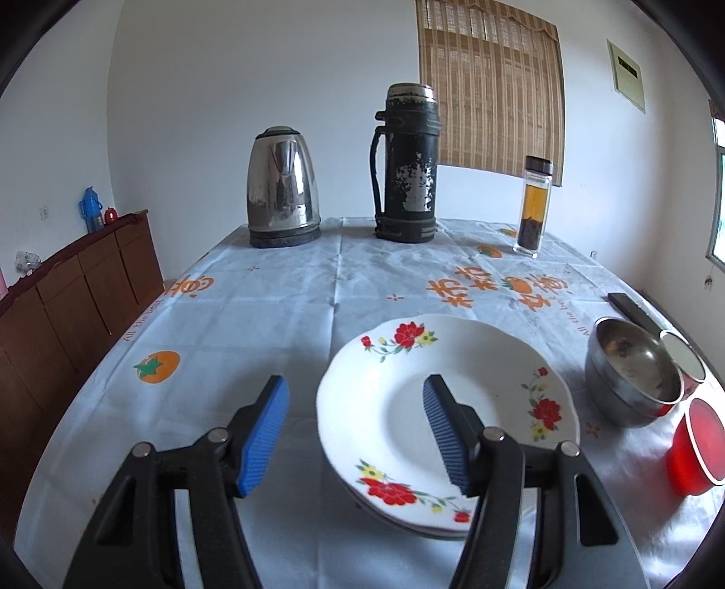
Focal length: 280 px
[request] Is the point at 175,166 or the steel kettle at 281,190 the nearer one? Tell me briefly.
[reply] The steel kettle at 281,190, by the look of it.
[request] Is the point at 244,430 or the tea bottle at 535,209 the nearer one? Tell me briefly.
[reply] The point at 244,430, by the look of it.
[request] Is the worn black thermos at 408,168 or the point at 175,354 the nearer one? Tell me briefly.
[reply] The point at 175,354, by the look of it.
